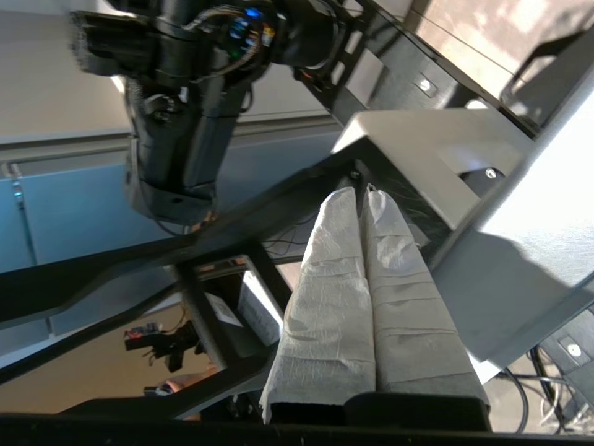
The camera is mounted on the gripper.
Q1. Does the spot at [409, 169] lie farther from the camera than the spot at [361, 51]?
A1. No

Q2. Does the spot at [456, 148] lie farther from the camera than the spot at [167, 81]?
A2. No

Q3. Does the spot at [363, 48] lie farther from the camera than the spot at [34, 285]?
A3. Yes

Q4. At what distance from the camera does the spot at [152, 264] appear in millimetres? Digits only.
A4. 209

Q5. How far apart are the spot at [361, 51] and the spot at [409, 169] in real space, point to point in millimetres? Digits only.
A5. 337

